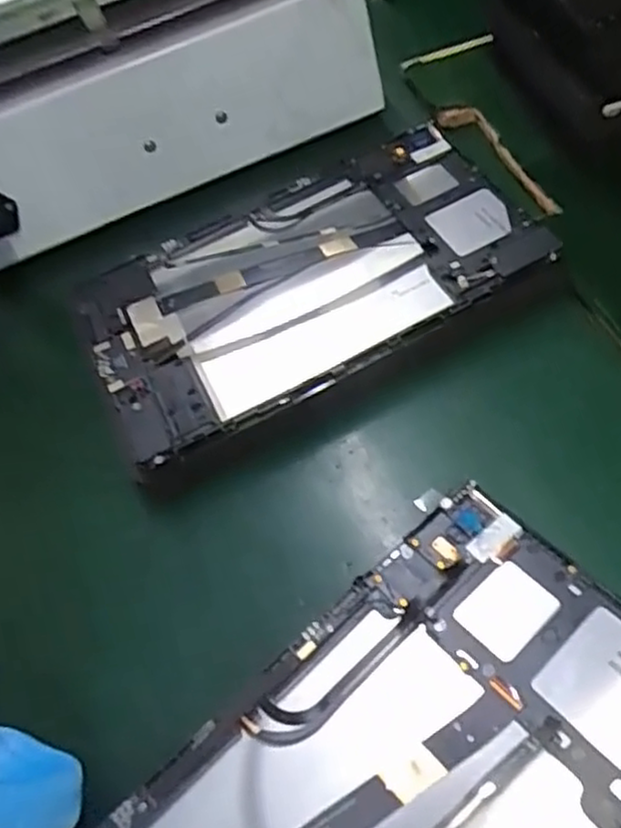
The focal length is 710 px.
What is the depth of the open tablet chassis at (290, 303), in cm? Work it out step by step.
Endpoints: (120, 435), (542, 220)
Actual size ≈ 26.1 cm
Size in the image = √((542 − 120)² + (435 − 220)²) = 474 px
Depth = focal length × actual size / size in the image = 710 × 26.1 / 474 = 39.1 cm
